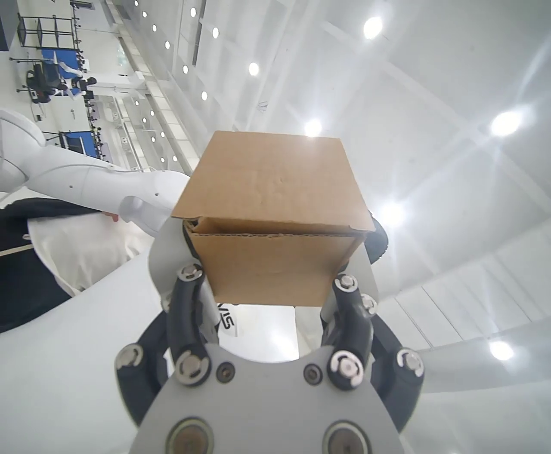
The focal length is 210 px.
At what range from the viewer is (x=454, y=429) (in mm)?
2410

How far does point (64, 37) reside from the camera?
4036 mm

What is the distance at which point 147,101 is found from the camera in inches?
281.27

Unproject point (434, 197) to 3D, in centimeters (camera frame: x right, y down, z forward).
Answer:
(243.4, -48.0, 291.1)

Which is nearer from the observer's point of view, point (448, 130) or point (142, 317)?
point (142, 317)

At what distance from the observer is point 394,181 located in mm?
3267

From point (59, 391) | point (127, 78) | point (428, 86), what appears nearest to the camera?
point (59, 391)

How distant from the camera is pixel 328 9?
2.890 metres

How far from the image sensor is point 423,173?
293.6 cm

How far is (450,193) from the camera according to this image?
2753 millimetres

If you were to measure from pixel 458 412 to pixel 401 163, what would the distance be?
11.590ft

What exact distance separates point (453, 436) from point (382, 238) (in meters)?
4.244

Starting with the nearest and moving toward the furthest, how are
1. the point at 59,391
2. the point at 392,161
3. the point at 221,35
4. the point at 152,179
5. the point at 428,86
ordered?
the point at 59,391 < the point at 152,179 < the point at 428,86 < the point at 392,161 < the point at 221,35

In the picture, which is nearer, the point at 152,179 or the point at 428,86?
the point at 152,179

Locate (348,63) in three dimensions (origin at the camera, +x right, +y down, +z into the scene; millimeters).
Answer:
(1213, -2532, 2998)

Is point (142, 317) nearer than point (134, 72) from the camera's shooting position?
Yes

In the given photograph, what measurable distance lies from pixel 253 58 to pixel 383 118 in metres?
2.954

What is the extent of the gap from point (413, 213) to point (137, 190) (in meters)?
3.792

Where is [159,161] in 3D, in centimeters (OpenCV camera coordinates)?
(-380.2, -239.9, 703.4)

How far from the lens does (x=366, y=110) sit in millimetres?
3198

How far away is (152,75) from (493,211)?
9976 millimetres

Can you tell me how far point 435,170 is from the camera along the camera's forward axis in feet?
9.258

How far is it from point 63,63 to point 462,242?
8389 millimetres
